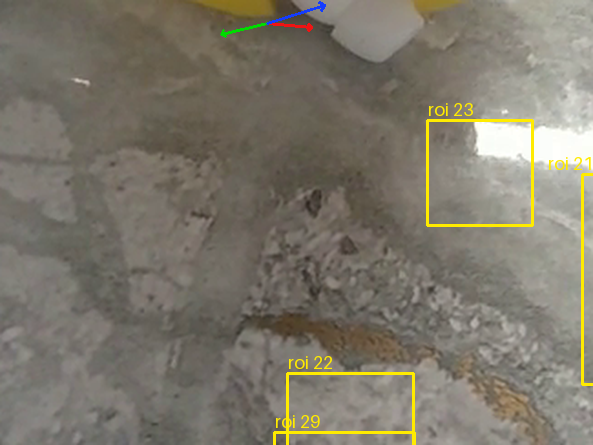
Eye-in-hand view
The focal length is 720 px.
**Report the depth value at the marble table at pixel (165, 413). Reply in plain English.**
The range from the camera to the marble table at pixel (165, 413) is 7.5 cm.

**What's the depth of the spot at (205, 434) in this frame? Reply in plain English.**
The range from the camera to the spot at (205, 434) is 7.5 cm.

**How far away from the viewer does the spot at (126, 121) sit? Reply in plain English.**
Measured from the camera, the spot at (126, 121) is 8.8 cm away.

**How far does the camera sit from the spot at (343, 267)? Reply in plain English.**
From the viewpoint of this photo, the spot at (343, 267) is 8.3 cm away.

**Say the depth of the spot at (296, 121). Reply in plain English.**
From the lens, the spot at (296, 121) is about 9.0 cm away.

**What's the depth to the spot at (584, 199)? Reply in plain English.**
The distance between the camera and the spot at (584, 199) comes out to 8.9 cm.

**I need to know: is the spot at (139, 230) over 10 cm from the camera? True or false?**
false

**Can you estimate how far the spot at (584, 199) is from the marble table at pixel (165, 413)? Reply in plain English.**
Measured in 3D, the distance from the marble table at pixel (165, 413) to the spot at (584, 199) is 5.7 cm.

